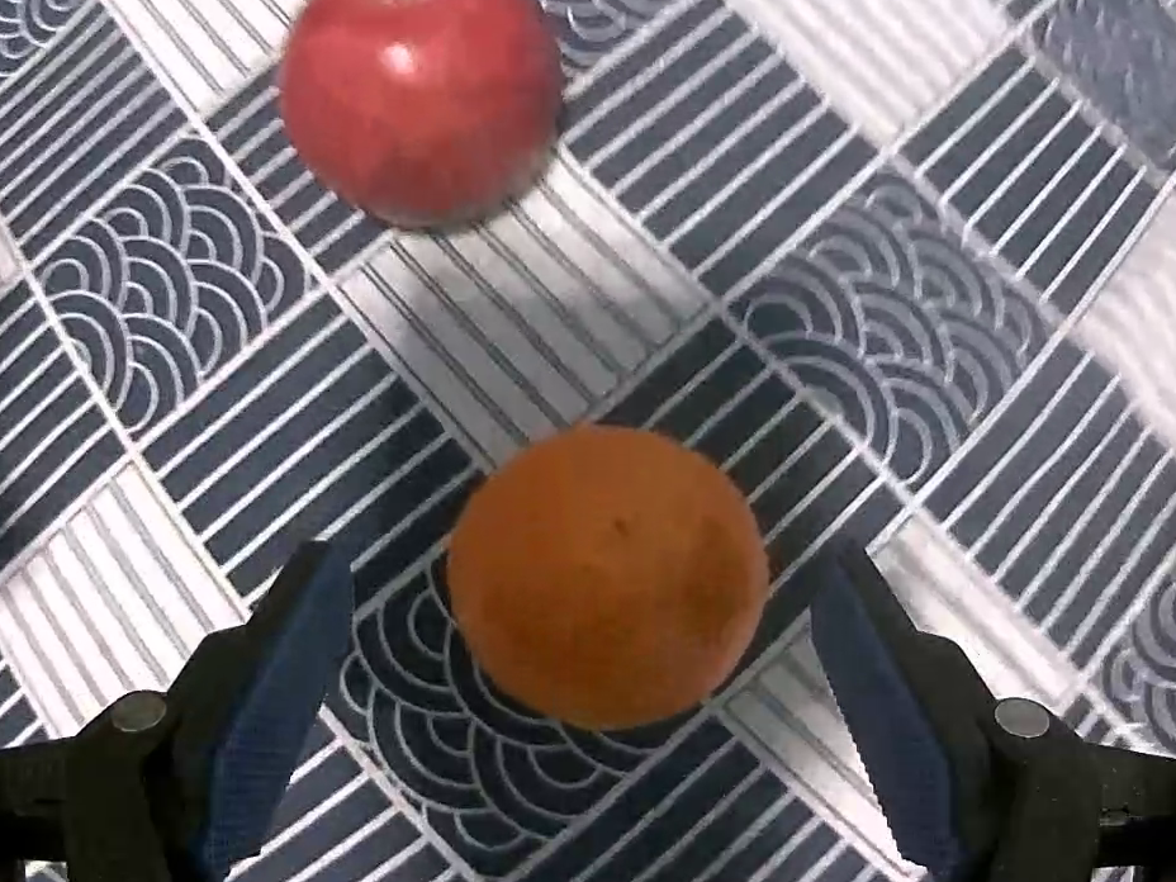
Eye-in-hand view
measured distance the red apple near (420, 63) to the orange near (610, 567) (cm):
10.7
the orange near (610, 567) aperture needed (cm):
6.0
